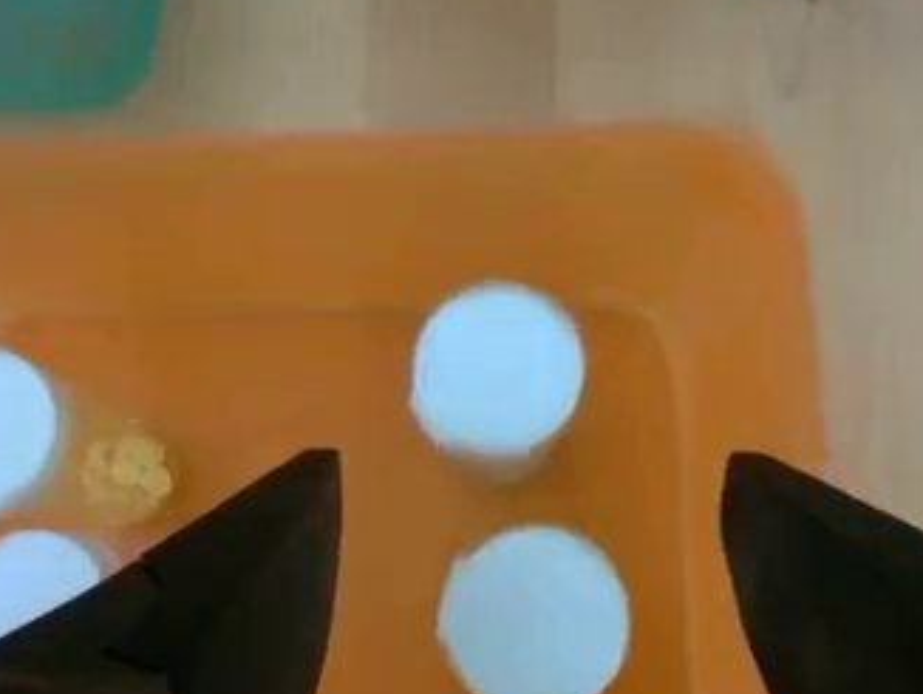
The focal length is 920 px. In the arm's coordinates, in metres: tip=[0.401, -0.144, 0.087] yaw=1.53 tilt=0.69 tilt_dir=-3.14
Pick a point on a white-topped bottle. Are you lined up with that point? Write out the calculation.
White-topped bottle: pixel (499, 352)
Where the gripper would land if lowered vertically: (523, 539)
Offset right in the image ~ -0.003 m
Offset up in the image ~ 0.028 m
Image right, in the arm's axes = (cos(yaw), sin(yaw)) = (cos(1.53), sin(1.53)) = (0.041, 0.999)
Image up, in the arm's axes = (-sin(yaw), cos(yaw)) = (-0.999, 0.041)
Move = offset right * image right + offset up * image up = -0.003 * (0.041, 0.999) + 0.028 * (-0.999, 0.041) = (-0.028, -0.002) m
Target = tip + move = (0.401, -0.144) + (-0.028, -0.002) = (0.373, -0.146) m
Distance to move = sqrt((-0.028)**2 + (-0.002)**2) = 0.028 m
Lined up (within 0.02 m)? 0.028 >= 0.02, so no
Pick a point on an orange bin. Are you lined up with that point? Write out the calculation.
Orange bin: pixel (216, 279)
Where the gripper would land if lowered vertically: (523, 539)
Offset right in the image ~ -0.064 m
Offset up in the image ~ 0.063 m
Image right, in the arm's axes = (cos(yaw), sin(yaw)) = (cos(1.53), sin(1.53)) = (0.041, 0.999)
Image up, in the arm's axes = (-sin(yaw), cos(yaw)) = (-0.999, 0.041)
Move = offset right * image right + offset up * image up = -0.064 * (0.041, 0.999) + 0.063 * (-0.999, 0.041) = (-0.066, -0.061) m
Target = tip + move = (0.401, -0.144) + (-0.066, -0.061) = (0.335, -0.205) m
Distance to move = sqrt((-0.066)**2 + (-0.061)**2) = 0.090 m
Lined up (within 0.02 m)? 0.090 >= 0.02, so no
